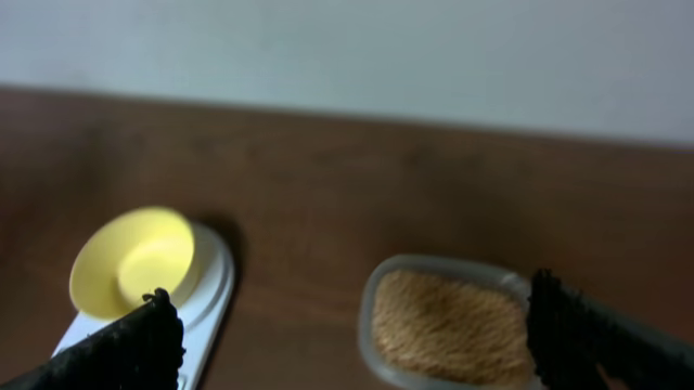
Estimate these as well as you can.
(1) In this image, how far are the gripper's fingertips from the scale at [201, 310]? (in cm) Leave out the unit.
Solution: 31.9
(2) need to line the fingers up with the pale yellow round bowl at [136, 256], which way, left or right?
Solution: left
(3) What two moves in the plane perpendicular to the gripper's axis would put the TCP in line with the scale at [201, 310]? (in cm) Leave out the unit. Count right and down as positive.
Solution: -14.9, 19.1
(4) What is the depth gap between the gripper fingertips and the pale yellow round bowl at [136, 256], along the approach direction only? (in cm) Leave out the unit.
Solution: 25.6
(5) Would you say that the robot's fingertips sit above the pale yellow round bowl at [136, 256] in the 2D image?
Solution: no
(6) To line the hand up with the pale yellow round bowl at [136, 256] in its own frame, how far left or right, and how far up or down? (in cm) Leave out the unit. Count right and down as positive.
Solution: -23.6, 15.7
